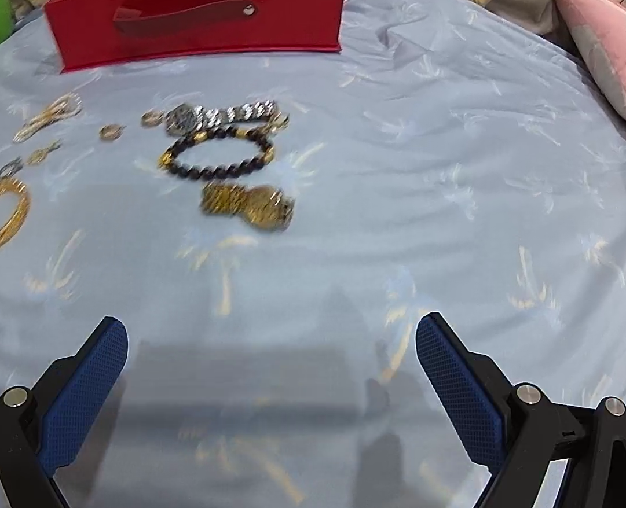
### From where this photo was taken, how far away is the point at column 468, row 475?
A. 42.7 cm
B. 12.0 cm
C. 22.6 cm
B

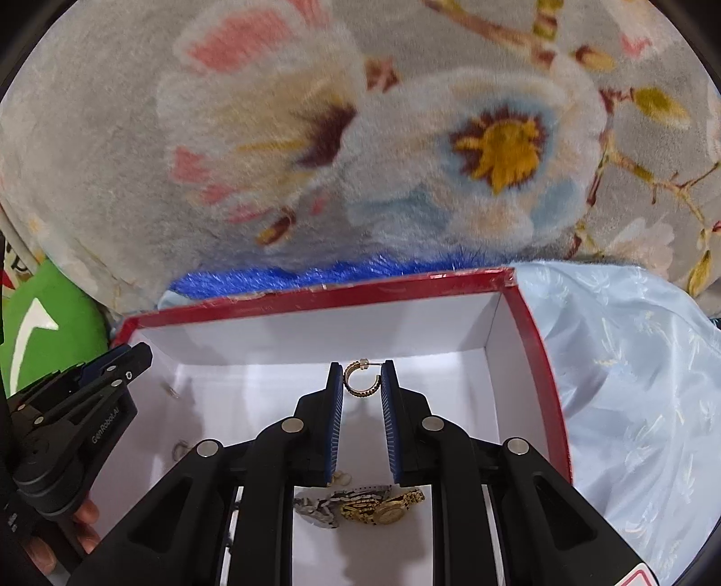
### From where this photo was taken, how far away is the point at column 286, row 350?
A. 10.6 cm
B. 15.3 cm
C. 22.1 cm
C

